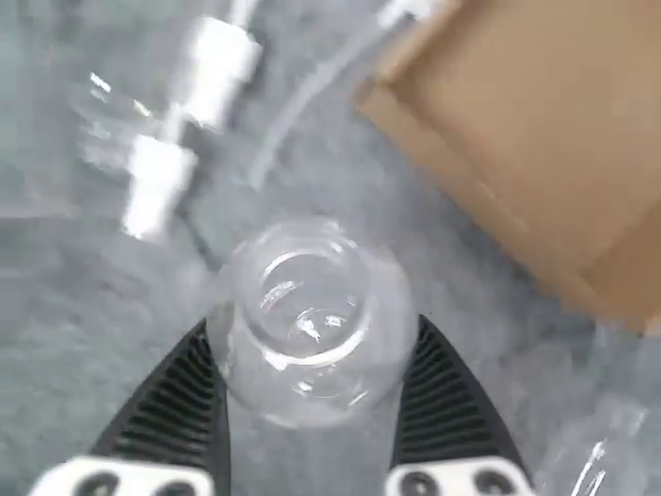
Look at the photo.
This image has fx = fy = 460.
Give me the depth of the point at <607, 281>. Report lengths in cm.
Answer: Approximately 21.8 cm.
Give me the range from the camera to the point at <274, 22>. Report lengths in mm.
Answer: Approximately 207 mm.
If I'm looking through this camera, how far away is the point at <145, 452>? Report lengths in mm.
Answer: Approximately 80 mm.
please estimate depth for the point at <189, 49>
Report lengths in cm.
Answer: Approximately 20.4 cm.
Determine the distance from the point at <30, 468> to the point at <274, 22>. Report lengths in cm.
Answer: Approximately 23.3 cm.
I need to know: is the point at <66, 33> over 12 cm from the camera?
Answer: Yes.
